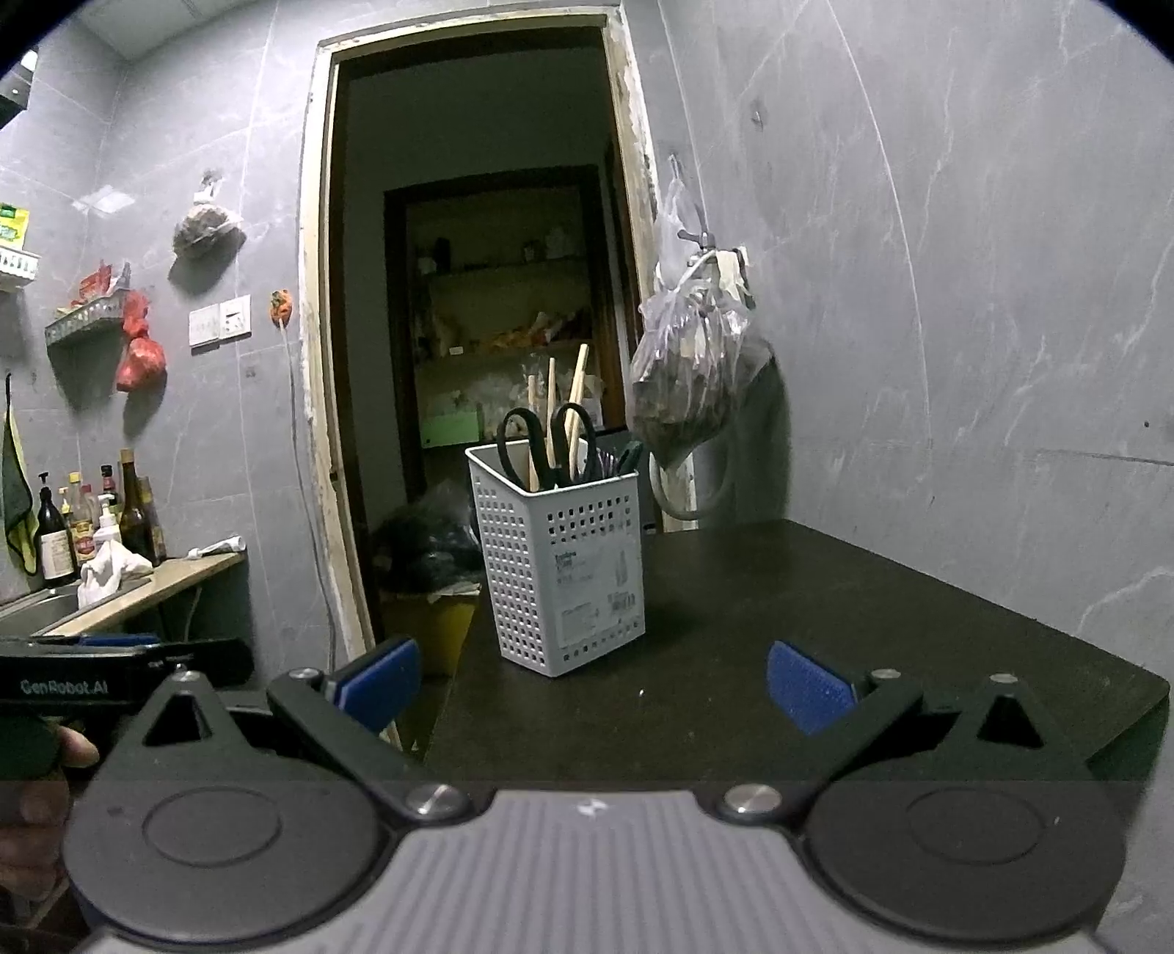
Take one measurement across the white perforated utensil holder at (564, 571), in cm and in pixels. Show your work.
True size ≈ 12.6 cm
Opposite edges: (486, 566), (640, 540)
Apparent size = √((640 - 486)² + (566 - 540)²) = 156 px
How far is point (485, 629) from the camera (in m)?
0.513
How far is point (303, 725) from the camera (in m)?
0.069
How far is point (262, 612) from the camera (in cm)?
104.1
